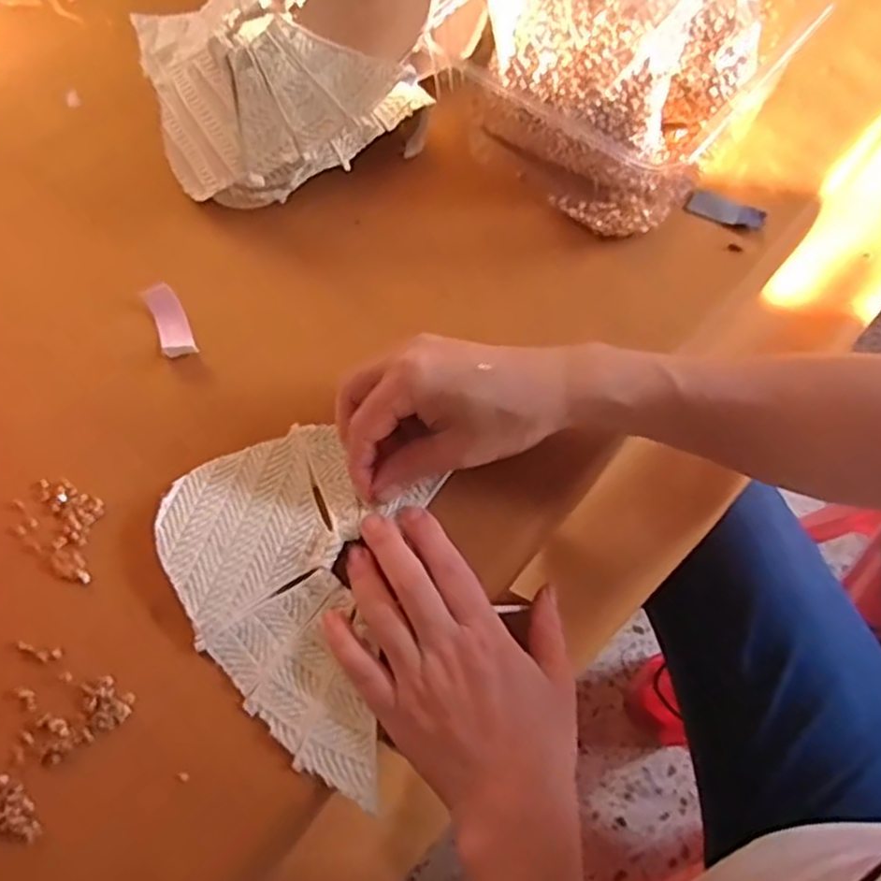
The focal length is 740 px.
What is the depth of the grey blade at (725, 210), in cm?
48.1
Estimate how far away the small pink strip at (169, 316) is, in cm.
45.3
